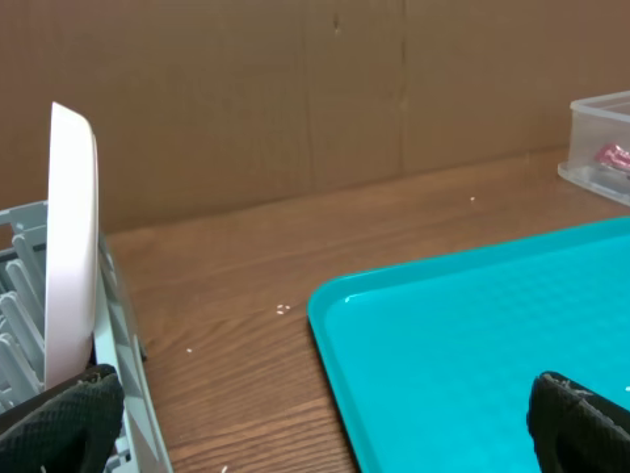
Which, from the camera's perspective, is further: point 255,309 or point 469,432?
point 255,309

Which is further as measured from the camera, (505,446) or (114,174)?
(114,174)

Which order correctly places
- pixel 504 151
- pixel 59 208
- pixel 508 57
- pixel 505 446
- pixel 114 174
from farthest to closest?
pixel 504 151
pixel 508 57
pixel 114 174
pixel 505 446
pixel 59 208

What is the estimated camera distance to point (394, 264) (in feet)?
1.392

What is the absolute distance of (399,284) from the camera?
0.418 metres

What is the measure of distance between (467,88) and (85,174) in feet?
1.870

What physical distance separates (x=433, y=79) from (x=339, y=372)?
46.8cm

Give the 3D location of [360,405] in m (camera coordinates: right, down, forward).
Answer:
(0.032, 0.118, 0.297)

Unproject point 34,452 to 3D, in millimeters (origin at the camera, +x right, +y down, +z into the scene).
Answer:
(-45, 35, 69)

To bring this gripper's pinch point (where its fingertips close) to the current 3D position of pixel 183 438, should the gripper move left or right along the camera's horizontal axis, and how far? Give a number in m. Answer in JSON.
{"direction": "left", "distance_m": 0.092}

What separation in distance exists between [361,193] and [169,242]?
27.6cm

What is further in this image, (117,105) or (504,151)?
(504,151)

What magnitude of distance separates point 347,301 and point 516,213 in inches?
10.85

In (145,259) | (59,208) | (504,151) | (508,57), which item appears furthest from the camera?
(504,151)

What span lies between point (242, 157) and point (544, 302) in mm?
415

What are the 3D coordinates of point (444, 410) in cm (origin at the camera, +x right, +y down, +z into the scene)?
(8.9, 11.9, 28.7)

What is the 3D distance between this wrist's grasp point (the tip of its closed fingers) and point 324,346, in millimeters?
248

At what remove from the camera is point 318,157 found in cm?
62.1

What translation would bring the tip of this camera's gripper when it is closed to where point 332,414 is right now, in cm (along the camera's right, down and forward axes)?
(1.0, 9.0, 20.1)

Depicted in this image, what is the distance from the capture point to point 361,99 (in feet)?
1.960

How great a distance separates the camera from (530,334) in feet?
1.119

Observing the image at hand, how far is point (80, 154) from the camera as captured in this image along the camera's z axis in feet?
0.751

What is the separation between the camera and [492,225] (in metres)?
0.512

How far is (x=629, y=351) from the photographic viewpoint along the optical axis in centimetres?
31.4

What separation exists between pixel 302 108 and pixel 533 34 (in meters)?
0.368

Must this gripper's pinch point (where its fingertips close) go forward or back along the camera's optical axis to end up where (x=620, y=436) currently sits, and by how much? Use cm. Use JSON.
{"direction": "back", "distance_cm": 2.9}

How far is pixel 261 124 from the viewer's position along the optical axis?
0.582 m
